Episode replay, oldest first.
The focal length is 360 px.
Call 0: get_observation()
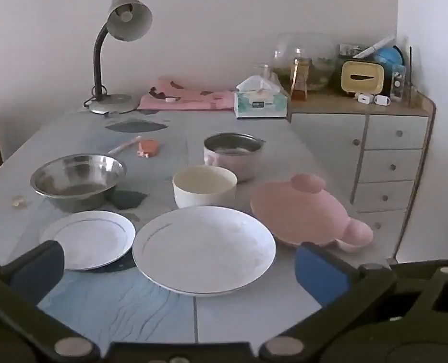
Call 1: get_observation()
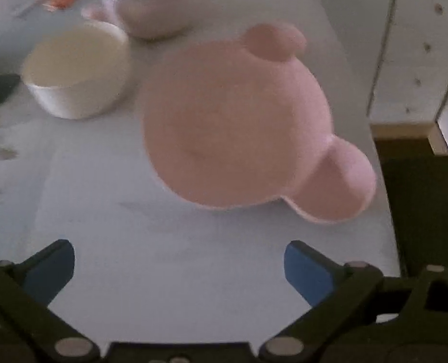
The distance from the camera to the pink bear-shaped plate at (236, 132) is 310 mm.
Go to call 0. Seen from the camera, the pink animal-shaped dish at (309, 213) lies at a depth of 625 mm.
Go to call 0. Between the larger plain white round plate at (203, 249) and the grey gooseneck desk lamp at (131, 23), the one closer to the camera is the larger plain white round plate.
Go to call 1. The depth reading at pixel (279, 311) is 230 mm.
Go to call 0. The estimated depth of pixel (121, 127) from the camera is 1035 mm.
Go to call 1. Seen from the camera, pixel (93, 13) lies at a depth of 471 mm.
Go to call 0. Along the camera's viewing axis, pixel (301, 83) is 1206 mm out.
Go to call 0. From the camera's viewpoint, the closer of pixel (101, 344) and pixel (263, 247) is pixel (101, 344).
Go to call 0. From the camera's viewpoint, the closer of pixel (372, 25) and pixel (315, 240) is pixel (315, 240).
